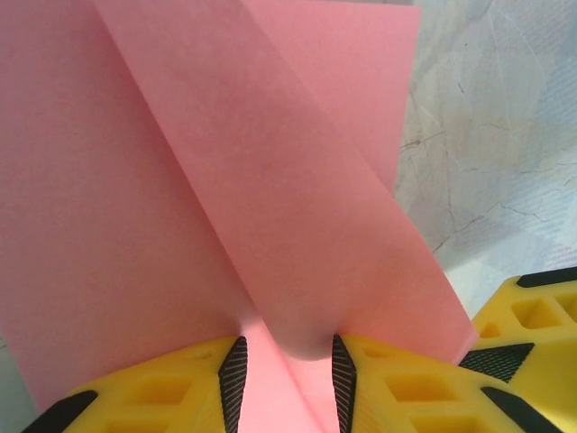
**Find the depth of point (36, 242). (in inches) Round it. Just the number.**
2

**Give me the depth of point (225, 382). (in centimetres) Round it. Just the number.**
7

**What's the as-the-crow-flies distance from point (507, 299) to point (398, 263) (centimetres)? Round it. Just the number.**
4

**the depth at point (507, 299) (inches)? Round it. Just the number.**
4

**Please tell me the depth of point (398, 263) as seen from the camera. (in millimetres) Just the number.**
94

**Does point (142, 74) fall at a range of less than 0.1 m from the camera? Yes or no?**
Yes

